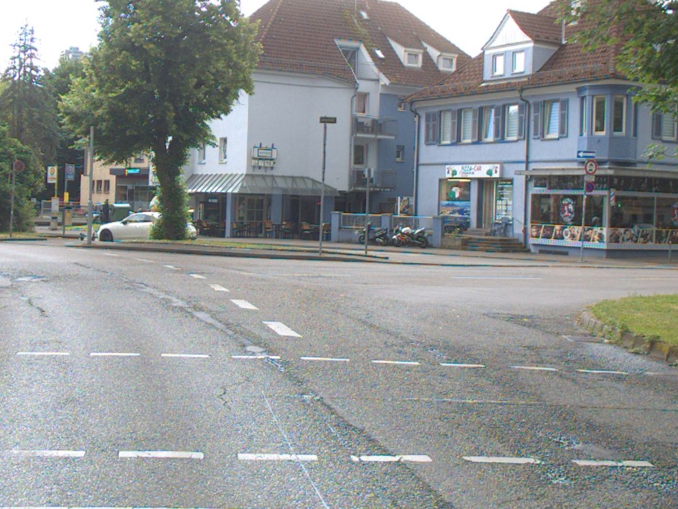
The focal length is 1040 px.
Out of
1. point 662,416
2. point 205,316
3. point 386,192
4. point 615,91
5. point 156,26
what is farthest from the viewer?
point 386,192

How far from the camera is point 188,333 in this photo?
39.7 feet

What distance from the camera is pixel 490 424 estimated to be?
25.0 ft

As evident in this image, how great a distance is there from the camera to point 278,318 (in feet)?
45.8

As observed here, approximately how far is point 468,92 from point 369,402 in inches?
1748

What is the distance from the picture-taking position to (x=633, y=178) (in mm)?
45444

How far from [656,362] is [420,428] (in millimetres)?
5187

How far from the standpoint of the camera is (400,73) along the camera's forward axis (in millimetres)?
61340

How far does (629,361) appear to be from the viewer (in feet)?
38.0

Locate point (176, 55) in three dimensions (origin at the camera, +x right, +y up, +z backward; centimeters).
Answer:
(-568, 667, -3590)

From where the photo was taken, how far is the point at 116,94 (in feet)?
113

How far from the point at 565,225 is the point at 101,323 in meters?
36.4

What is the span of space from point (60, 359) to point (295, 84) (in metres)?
48.7

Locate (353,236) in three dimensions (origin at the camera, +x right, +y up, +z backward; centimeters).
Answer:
(69, 86, -5210)

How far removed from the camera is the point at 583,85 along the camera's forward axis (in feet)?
149

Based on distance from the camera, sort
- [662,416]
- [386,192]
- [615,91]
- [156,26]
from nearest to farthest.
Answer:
[662,416], [156,26], [615,91], [386,192]

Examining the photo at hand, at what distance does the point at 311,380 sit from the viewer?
29.8 ft

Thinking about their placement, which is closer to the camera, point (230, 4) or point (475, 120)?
point (230, 4)

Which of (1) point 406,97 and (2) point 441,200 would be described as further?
(1) point 406,97

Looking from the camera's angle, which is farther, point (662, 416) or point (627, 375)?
point (627, 375)

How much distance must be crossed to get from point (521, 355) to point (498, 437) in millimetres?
4545

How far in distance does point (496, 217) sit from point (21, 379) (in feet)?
143

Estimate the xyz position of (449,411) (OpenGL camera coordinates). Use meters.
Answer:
(0.82, -1.12, -7.98)
